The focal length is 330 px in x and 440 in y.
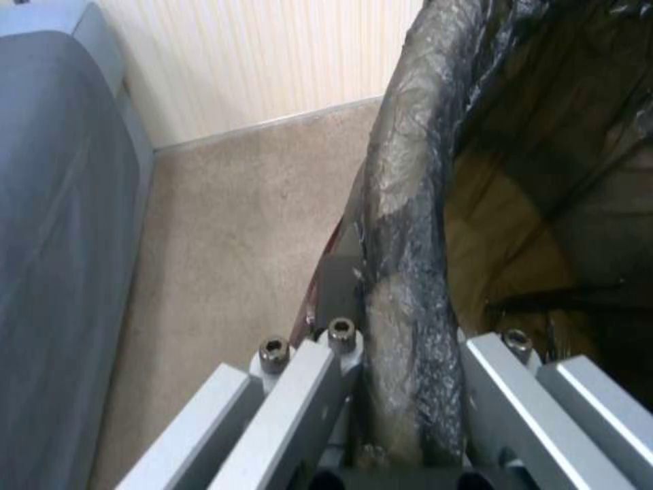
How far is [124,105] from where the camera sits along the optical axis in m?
0.654

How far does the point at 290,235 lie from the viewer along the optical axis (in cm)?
65.7

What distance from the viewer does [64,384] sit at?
36.8 centimetres

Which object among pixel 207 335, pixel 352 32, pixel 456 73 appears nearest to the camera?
pixel 456 73

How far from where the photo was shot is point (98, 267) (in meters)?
0.456

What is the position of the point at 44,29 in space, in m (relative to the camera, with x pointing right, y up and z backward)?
(-0.442, 0.255, -0.516)

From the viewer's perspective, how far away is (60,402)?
1.180 feet

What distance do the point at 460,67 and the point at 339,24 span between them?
0.684 m

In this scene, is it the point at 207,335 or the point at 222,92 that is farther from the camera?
the point at 222,92

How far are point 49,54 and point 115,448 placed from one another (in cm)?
44.0

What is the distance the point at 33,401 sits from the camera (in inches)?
12.89

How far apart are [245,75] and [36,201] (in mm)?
484

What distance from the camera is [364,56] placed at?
786 millimetres

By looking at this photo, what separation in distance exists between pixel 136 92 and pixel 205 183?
209 millimetres

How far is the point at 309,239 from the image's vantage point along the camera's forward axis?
2.130ft

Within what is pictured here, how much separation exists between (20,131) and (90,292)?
16.2 centimetres

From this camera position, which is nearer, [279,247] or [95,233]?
[95,233]

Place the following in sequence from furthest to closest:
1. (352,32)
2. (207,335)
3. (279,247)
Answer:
(352,32)
(279,247)
(207,335)

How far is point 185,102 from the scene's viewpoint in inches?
30.14

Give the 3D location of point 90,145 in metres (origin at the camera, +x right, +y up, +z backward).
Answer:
(-0.346, 0.111, -0.483)

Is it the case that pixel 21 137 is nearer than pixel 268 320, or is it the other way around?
pixel 21 137

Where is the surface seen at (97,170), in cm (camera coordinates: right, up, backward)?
(-34.0, 8.5, -48.9)

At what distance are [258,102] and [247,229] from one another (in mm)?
263
